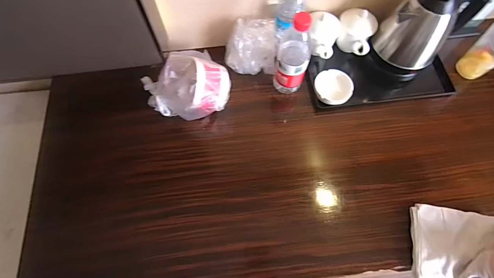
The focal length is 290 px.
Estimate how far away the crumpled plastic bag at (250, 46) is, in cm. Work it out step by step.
Opposite edges: (249, 18), (249, 74)
Physical size ~ 13.0 cm
Size in the image = 74 - 18 = 56 px
Depth = focal length * physical size / size in the image = 290 * 13.0 / 56 = 67.3 cm
